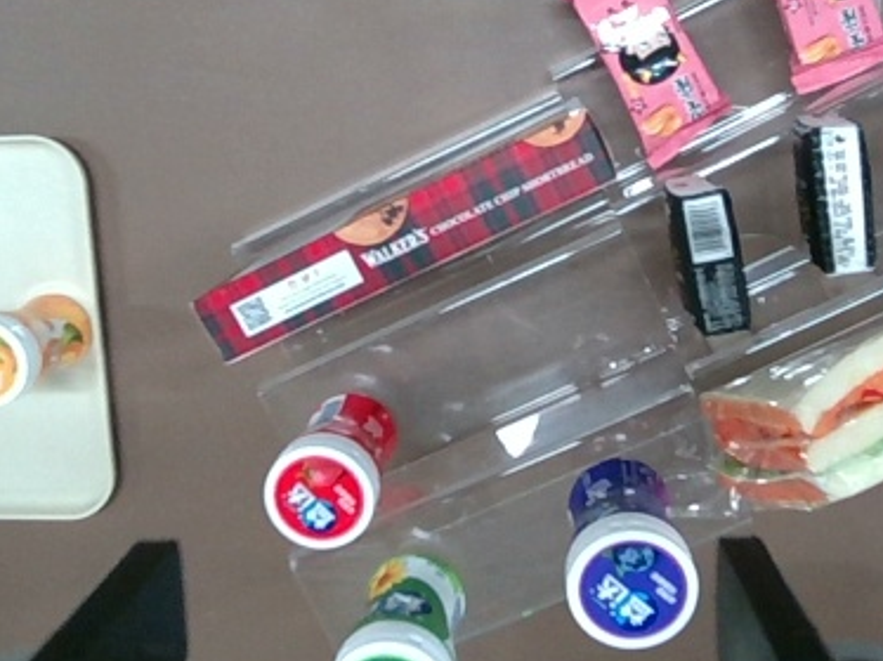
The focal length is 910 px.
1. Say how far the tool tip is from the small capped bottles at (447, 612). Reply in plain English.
approx 31 centimetres
